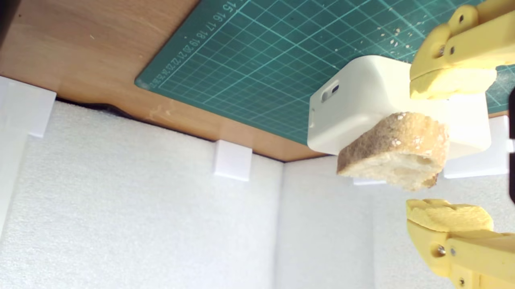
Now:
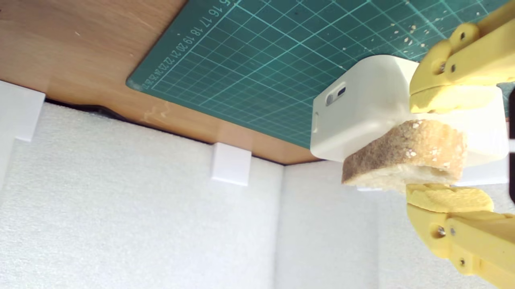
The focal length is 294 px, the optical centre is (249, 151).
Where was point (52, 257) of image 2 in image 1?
[64, 247]
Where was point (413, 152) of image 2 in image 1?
[398, 141]
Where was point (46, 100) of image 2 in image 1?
[57, 99]
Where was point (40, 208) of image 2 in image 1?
[52, 201]
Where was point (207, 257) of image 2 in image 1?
[210, 249]
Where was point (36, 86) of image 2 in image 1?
[48, 86]
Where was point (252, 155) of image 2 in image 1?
[253, 152]
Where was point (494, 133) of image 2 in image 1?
[478, 126]
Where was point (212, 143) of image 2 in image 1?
[215, 140]
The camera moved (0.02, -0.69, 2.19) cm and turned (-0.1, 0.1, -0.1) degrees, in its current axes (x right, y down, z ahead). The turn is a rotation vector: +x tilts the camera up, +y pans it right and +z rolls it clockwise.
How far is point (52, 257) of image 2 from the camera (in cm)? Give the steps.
Same point in image 1: (64, 247)
Lens distortion: small
Corrected for the turn = (64, 247) rotated by (0.1, -0.1, 0.1) degrees = (63, 246)
Shift in x = 63 - 52 = 11 px
Pixels from centre = 63 - 249 = -186 px
Depth = (focal length * move right - pixels from centre * move ahead) / shift = (294 * 0.02 - (-186) * 2.19) / 11 = (5.88 - (-407.34)) / 11 = 413.22 / 11 = 37.6 cm
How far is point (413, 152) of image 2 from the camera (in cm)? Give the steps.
Same point in image 1: (398, 141)
Lens distortion: small
Corrected for the turn = (398, 141) rotated by (0.1, -0.1, 0.1) degrees = (397, 141)
Shift in x = 397 - 413 = -16 px
Pixels from centre = 397 - 249 = 148 px
Depth = (focal length * move right - pixels from centre * move ahead) / shift = (294 * 0.02 - 148 * 2.19) / (-16) = (5.88 - 324.12) / (-16) = -318.24 / (-16) = 19.9 cm
